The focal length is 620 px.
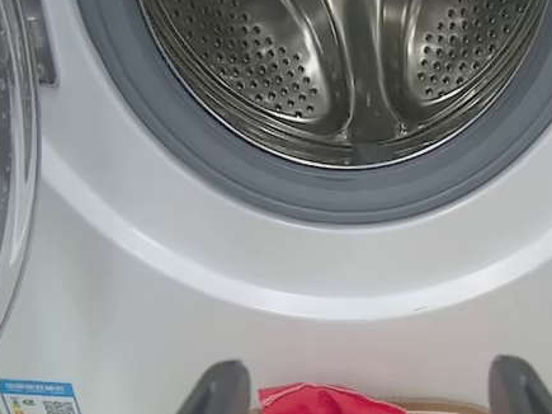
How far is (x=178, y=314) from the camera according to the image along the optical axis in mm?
496

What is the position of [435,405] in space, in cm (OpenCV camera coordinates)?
(13.7, 17.0, 50.3)

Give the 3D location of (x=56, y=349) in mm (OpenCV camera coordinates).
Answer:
(-178, 119, 529)

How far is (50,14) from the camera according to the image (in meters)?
0.410

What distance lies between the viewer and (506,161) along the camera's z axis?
1.383 feet

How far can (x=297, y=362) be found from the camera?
0.510 meters

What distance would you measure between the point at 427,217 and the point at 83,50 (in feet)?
0.843

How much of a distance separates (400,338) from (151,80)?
266 millimetres

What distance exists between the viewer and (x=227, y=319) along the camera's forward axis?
1.621 ft

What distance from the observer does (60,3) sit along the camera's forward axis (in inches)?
16.02

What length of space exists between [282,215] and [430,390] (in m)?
0.201

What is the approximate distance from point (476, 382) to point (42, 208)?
1.197ft

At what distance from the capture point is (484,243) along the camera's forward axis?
45.4 centimetres

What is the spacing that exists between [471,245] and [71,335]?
0.328 metres

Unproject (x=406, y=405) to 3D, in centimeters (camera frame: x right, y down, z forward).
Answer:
(11.2, 17.0, 50.6)

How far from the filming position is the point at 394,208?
45.2 cm

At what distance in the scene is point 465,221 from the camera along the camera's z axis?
451mm

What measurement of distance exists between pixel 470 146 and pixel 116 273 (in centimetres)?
27.7
